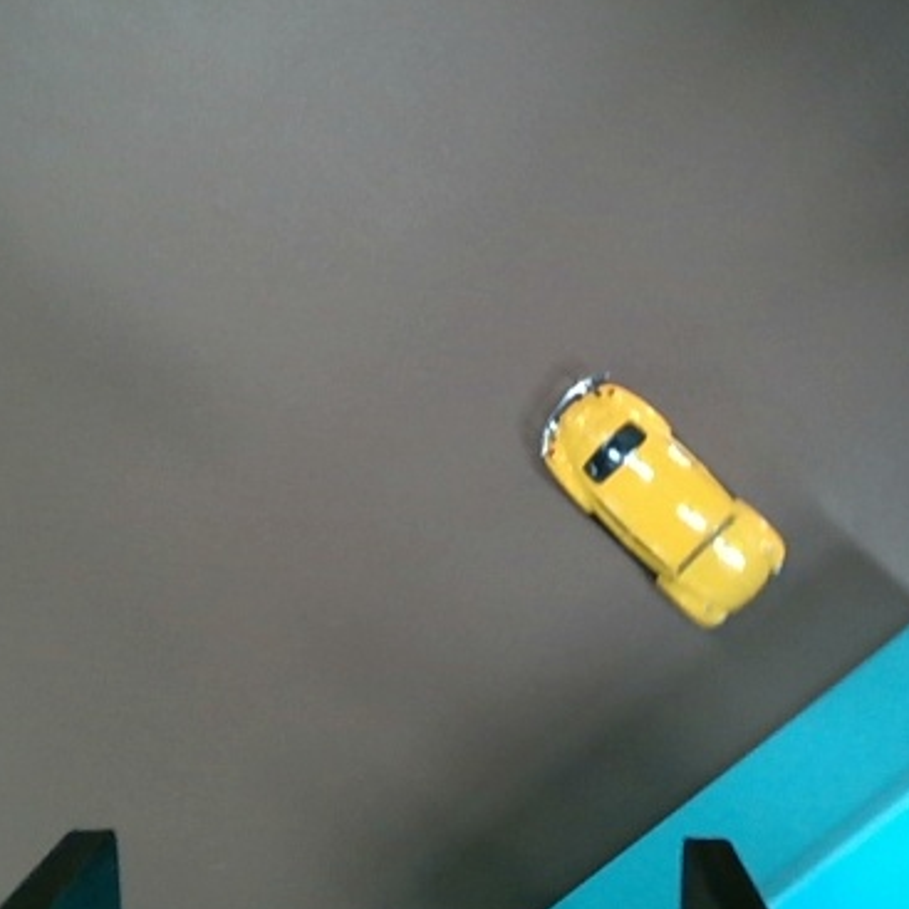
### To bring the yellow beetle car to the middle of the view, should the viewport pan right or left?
right

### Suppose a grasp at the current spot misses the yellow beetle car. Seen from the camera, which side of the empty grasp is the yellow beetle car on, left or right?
right

